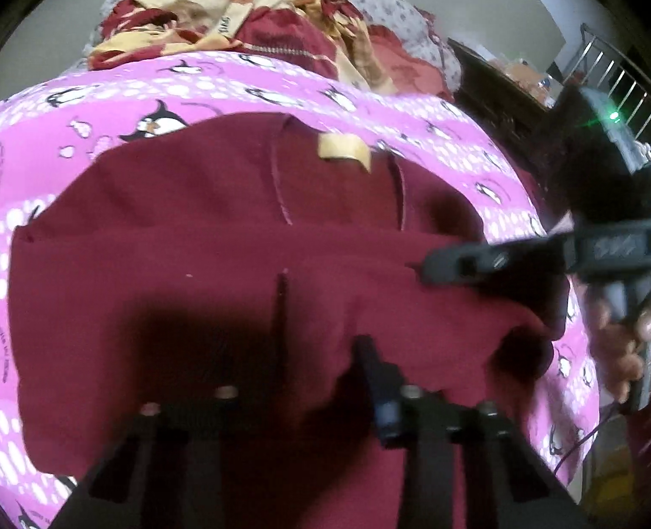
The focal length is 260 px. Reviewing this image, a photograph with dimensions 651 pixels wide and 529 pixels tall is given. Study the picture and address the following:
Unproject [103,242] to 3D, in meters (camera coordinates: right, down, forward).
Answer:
(-0.116, -0.013, 0.100)

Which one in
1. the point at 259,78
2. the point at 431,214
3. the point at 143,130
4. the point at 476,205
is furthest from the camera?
the point at 476,205

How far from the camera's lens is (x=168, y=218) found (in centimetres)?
12.1

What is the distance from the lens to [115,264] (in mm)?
98

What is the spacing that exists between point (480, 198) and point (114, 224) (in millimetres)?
359

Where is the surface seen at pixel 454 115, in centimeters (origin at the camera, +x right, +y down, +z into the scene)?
(24.7, -28.6, 39.4)

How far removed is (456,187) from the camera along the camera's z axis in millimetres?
257

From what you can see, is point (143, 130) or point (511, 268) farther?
point (143, 130)

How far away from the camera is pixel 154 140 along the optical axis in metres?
0.115

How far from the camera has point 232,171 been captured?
0.134 meters

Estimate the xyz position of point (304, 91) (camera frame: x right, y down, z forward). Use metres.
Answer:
(-0.023, -0.201, 0.253)

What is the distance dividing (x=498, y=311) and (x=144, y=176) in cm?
21.5

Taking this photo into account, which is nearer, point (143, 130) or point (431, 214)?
point (143, 130)

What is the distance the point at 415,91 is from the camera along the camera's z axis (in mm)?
620

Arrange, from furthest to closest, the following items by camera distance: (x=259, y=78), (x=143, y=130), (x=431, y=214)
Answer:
(x=259, y=78), (x=431, y=214), (x=143, y=130)

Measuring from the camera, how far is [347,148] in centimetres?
16.0

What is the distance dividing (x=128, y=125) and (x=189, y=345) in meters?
0.150

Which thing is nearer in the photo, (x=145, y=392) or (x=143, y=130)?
(x=145, y=392)

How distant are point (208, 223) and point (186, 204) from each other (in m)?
0.019

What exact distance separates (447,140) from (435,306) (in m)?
0.343

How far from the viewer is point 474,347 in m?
0.122

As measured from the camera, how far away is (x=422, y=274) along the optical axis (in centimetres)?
12.4

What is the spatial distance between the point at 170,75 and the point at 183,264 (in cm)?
20.3
